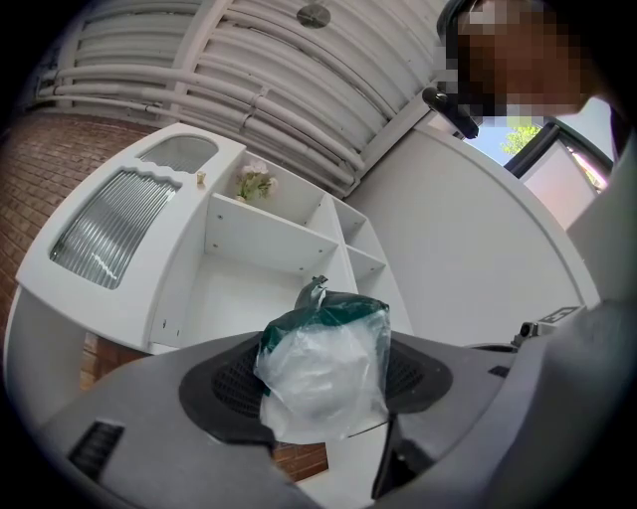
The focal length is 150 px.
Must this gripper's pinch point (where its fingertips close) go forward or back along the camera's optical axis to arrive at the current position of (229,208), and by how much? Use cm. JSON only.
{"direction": "forward", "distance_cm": 23.3}

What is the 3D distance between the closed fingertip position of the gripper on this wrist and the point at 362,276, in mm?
635

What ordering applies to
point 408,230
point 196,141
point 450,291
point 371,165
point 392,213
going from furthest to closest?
point 371,165 > point 392,213 > point 408,230 > point 450,291 > point 196,141

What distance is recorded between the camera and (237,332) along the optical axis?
1.281 ft

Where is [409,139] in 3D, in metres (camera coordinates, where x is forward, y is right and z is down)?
(1.134, 0.890, -1.132)

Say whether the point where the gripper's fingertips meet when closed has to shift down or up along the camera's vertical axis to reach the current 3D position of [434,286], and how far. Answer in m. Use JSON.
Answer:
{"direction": "down", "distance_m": 0.138}

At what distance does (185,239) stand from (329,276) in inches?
15.95

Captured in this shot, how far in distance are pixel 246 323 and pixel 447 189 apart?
1.34m

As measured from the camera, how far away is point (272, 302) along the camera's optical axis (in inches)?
20.02

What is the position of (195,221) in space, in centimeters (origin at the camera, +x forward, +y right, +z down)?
(27.7, -27.7, -7.4)

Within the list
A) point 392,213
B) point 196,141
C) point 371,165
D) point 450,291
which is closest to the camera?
point 196,141

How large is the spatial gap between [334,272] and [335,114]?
1.62 metres

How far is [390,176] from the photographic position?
4.056 feet

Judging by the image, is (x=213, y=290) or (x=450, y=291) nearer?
(x=213, y=290)

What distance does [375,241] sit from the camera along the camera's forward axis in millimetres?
756

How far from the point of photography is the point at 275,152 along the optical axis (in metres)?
1.08

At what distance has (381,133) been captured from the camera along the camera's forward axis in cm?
126.8

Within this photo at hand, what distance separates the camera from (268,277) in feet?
1.82

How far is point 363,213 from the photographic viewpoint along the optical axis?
140.3cm

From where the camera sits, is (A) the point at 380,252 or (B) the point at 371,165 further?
(B) the point at 371,165

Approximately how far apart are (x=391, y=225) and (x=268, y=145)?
3.925ft

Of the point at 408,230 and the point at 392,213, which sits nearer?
the point at 408,230

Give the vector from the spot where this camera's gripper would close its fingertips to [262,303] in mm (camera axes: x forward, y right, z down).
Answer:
(377, -204, 119)

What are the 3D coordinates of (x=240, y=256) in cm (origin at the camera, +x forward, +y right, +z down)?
(49.5, -27.8, 1.0)

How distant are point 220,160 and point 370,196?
1335 mm

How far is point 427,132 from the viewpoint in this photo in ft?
3.17

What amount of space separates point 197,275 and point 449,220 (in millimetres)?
1287
